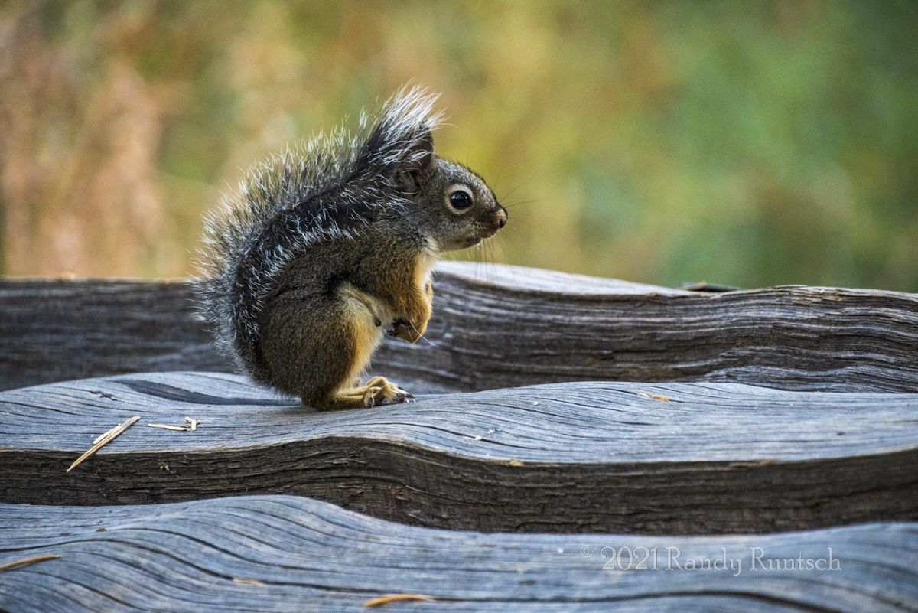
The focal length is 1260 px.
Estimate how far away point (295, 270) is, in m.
0.537
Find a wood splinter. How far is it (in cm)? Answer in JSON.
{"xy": [105, 441], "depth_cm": 50.9}
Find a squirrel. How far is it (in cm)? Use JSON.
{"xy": [338, 252], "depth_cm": 54.7}
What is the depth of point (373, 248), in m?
0.553
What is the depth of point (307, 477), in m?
0.474
